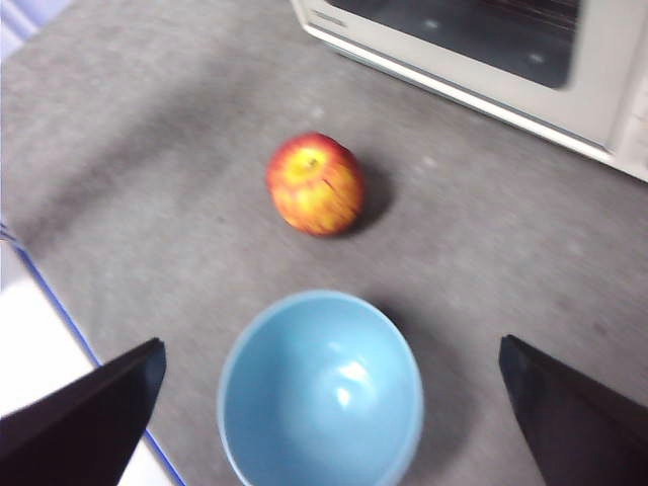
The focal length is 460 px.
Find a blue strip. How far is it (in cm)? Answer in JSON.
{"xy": [21, 252], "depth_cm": 46.3}
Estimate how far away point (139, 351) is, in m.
0.112
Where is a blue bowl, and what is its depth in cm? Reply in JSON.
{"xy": [320, 390], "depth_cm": 31.5}
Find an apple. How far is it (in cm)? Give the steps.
Location: (314, 177)
Edge pixels: (293, 138), (339, 231)
Size in the image = sqrt((339 - 293)**2 + (231 - 138)**2) = 104 px
Actual size ~ 7.8 cm
Depth = focal length * actual size / size in the image = 460 * 7.8 / 104 = 34.5 cm
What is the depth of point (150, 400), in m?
0.115
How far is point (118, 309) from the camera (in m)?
0.396
